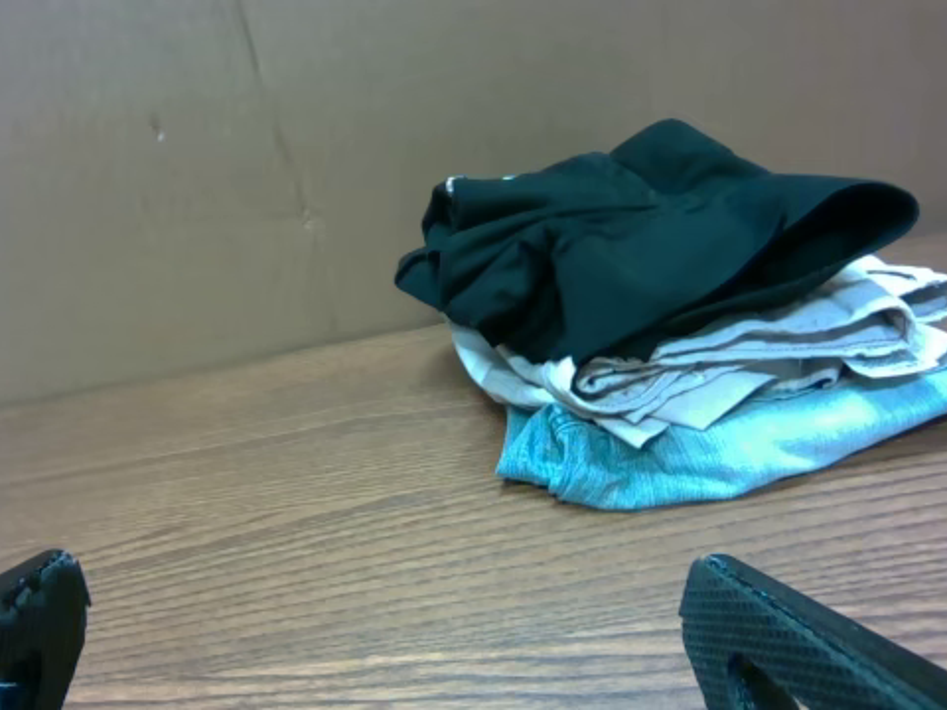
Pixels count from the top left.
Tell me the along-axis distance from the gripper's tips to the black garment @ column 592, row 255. 25.2 centimetres
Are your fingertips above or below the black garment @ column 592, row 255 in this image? below
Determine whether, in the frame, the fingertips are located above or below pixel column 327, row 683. above
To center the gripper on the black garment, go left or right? right
